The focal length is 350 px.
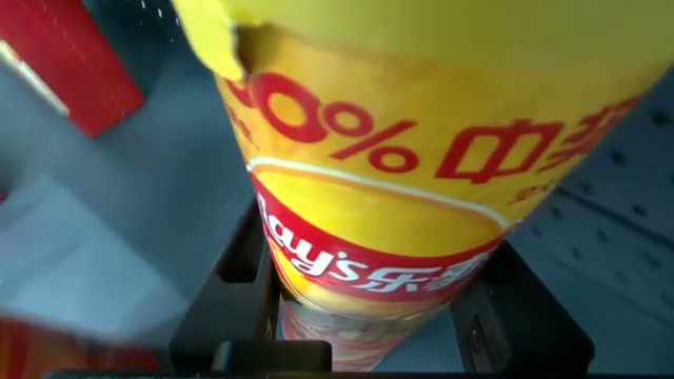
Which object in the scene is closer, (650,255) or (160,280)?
(650,255)

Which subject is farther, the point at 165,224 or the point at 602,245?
the point at 165,224

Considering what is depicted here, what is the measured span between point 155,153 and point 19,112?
0.505 ft

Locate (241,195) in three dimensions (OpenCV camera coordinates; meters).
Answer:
(-0.074, 0.006, 0.275)

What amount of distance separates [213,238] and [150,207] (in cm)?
6.3

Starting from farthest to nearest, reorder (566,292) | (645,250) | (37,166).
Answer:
(37,166)
(566,292)
(645,250)

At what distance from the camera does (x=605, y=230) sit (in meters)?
0.192

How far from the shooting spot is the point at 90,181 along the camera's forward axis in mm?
288

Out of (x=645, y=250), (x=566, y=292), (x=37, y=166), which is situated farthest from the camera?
(x=37, y=166)

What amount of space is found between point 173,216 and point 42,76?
13.8 centimetres

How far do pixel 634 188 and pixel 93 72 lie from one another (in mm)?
368

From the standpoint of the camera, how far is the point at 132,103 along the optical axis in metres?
0.312

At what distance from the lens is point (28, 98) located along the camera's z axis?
1.108ft

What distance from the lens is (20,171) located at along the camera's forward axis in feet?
0.966

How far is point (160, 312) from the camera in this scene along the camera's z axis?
0.745 ft

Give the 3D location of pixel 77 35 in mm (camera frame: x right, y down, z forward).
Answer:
(-190, -113, 252)

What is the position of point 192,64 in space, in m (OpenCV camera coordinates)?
(-0.143, -0.124, 0.344)

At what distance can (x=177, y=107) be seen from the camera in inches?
12.73

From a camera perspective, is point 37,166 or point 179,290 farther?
point 37,166

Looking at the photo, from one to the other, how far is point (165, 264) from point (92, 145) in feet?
0.478

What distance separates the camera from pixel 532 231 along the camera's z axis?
0.227m

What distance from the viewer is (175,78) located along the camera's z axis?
33.7 centimetres

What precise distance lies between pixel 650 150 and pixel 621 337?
5.27 inches
